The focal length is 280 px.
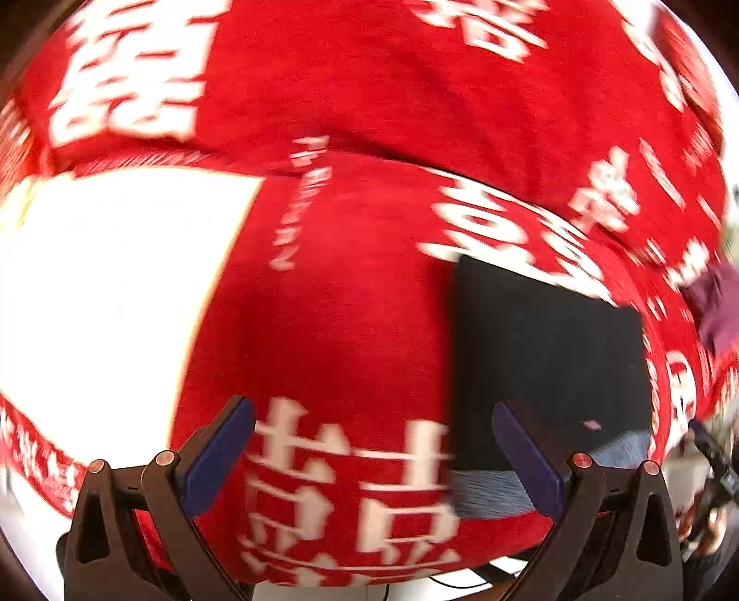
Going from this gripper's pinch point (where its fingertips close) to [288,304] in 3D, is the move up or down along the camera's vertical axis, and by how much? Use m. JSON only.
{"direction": "up", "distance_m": 0.044}

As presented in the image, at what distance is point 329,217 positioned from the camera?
0.320m

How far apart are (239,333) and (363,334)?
0.111 meters

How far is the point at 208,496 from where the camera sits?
0.063 m

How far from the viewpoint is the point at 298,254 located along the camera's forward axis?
0.293 metres

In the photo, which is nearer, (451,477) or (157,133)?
(451,477)

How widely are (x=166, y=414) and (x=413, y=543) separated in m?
0.235

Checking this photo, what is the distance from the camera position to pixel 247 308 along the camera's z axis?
0.251 m

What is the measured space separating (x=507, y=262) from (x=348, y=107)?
0.296 meters

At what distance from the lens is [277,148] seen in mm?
347

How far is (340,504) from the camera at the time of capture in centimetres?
18.1

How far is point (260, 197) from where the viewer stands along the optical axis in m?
0.320

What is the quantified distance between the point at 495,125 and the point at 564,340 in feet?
1.016

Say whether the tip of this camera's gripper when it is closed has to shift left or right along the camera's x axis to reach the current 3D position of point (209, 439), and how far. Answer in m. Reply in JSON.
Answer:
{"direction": "left", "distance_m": 0.051}

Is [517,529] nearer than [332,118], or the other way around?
[517,529]

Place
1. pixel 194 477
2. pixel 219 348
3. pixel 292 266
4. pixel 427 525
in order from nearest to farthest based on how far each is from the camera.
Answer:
pixel 194 477 → pixel 427 525 → pixel 219 348 → pixel 292 266

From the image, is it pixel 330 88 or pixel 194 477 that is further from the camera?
pixel 330 88

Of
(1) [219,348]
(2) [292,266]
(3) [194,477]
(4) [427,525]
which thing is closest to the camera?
(3) [194,477]

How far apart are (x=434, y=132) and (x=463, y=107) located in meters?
0.059

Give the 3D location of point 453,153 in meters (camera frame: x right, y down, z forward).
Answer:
(0.121, -0.238, 0.365)

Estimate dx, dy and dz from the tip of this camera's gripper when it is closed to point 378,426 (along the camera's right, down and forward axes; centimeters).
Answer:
(0.5, 5.3, 8.3)

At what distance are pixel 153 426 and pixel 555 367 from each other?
35.2cm

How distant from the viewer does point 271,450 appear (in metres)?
0.191

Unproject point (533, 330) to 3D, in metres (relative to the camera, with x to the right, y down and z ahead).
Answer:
(0.136, 0.014, 0.215)

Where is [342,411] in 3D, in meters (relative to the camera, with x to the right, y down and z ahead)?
(-0.023, 0.076, 0.214)

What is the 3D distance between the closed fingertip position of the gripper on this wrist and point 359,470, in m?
0.106

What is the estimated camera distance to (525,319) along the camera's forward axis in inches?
8.55
